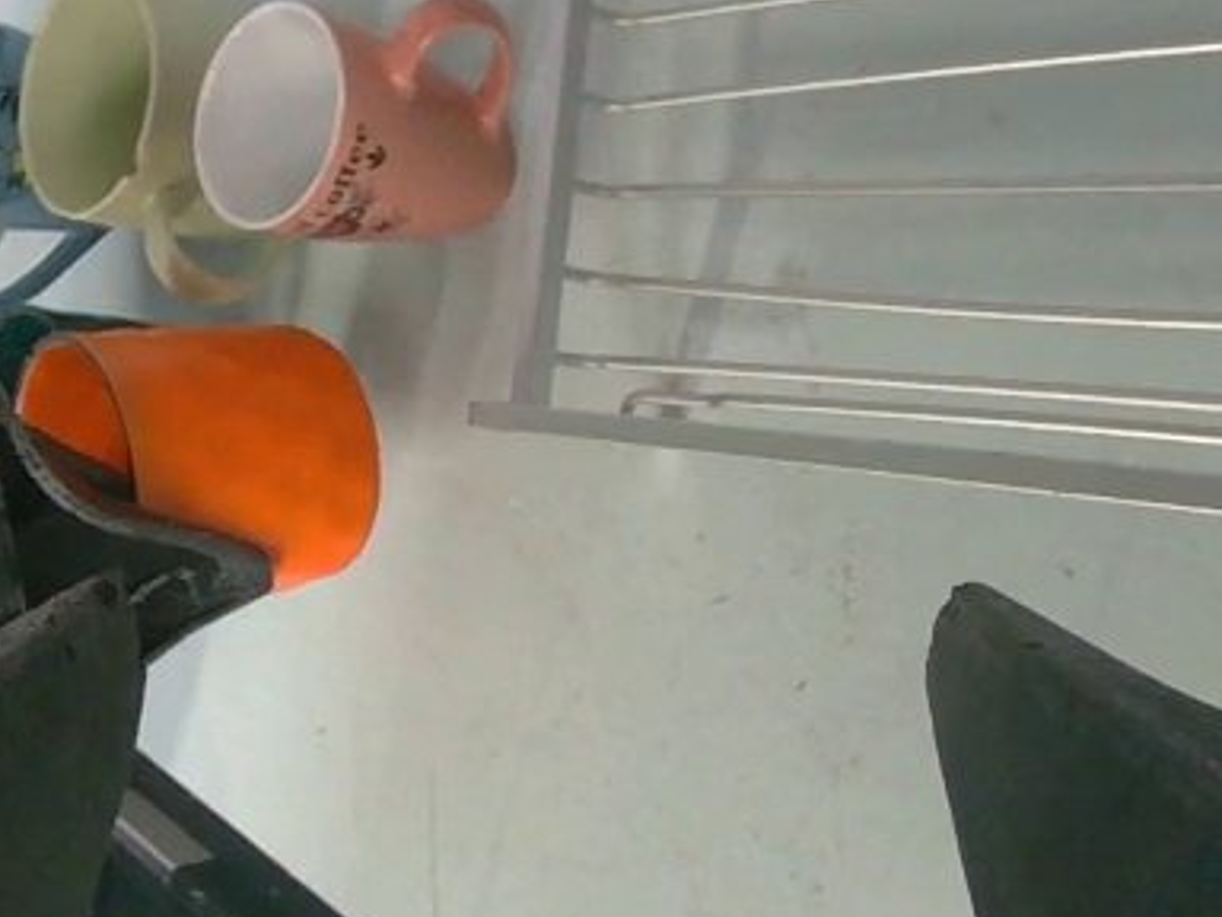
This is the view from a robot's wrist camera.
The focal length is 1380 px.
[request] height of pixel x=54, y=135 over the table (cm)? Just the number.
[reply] 8
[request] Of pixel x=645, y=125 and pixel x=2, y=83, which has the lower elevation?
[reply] pixel x=645, y=125
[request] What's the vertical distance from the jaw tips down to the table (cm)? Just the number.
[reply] 23
